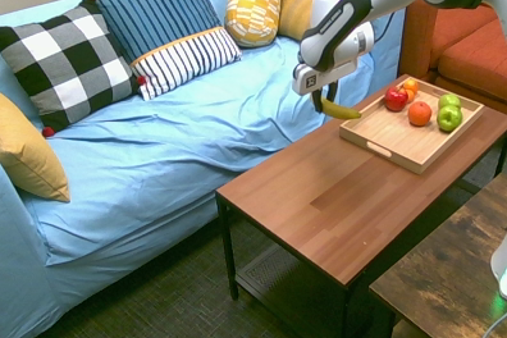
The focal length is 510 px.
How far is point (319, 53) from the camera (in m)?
1.090
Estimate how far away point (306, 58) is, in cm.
112.3
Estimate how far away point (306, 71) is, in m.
1.246
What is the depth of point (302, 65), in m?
1.248
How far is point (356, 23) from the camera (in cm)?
100.2
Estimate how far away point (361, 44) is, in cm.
113.8
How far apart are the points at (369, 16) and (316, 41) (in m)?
0.145
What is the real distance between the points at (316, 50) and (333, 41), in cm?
5.0
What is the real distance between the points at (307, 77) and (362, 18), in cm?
30.9
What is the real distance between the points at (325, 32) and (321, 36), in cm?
1.6
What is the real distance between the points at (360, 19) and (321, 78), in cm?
32.5
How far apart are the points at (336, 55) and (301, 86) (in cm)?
19.9
